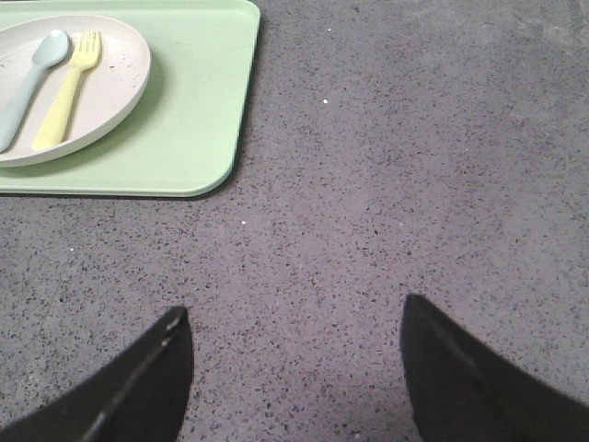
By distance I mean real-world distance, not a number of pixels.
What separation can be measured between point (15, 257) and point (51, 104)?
0.161m

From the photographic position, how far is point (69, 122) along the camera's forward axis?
398 millimetres

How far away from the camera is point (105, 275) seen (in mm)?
307

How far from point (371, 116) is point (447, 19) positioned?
16.5 centimetres

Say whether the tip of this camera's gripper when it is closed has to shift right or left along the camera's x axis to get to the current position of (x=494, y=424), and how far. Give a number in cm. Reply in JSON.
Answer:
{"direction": "right", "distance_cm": 2.6}

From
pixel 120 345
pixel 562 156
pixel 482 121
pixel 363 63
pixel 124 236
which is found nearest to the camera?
pixel 120 345

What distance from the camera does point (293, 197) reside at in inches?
13.34

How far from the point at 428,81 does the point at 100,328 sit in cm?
33.1

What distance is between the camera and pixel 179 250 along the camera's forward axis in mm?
316

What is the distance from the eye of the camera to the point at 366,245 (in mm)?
310

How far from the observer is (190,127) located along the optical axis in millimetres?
386

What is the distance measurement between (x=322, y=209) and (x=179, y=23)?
0.285 metres

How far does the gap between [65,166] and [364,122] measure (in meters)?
0.246

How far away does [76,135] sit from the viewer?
0.387 metres

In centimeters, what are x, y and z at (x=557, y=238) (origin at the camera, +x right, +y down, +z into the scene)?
(17.8, 1.9, 30.6)

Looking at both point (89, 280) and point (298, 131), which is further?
point (298, 131)

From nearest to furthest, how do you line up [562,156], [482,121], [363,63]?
[562,156]
[482,121]
[363,63]

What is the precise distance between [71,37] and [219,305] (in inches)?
13.36

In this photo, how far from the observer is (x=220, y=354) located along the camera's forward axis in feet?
0.890

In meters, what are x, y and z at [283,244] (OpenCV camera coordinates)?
(-0.005, 0.024, 0.315)

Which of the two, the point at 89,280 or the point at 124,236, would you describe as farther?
the point at 124,236

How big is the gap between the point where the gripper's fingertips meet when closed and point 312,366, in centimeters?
15.9

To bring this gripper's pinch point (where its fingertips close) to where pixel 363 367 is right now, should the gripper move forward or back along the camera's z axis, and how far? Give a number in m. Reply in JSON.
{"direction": "forward", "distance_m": 0.145}

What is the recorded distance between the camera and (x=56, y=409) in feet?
0.233

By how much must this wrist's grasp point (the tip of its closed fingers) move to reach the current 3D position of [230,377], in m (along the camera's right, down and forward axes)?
(-0.038, 0.064, 0.147)

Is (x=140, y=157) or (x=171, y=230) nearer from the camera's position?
(x=171, y=230)

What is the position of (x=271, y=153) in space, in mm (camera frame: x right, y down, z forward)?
(-17, -46, 367)
